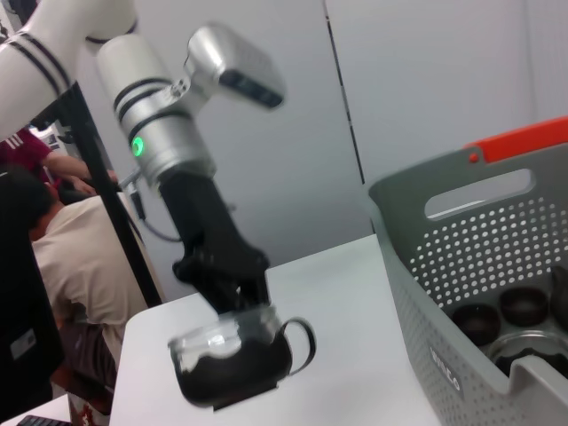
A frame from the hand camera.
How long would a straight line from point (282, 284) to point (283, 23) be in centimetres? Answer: Approx. 38.9 cm.
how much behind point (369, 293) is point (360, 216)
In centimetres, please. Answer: Approx. 25.2 cm.
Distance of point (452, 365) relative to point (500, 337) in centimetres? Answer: Approx. 21.0 cm.
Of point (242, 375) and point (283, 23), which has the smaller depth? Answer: Point (242, 375).
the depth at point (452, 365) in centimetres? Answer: Approx. 36.9 cm.
